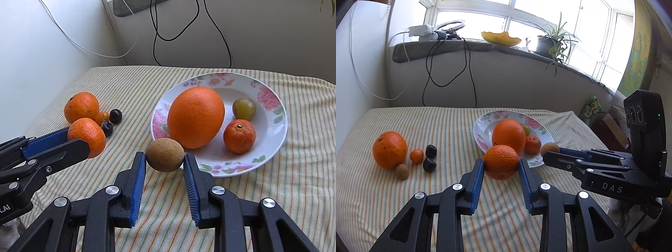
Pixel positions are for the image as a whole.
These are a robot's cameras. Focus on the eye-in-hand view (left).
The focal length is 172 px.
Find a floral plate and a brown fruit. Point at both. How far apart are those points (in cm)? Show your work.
Floral plate: at (277, 131), depth ≈ 16.7 cm
Brown fruit: at (165, 154), depth ≈ 11.3 cm
Offset across the image ≈ 13.2 cm
Depth offset = 16.7 - 11.3 = 5.4 cm
Total distance = √(offset across the image² + depth offset²) = √(13.2² + 5.4²) = 14.3 cm
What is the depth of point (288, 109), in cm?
21.1
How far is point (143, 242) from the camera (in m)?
0.141
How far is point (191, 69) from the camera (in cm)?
35.7
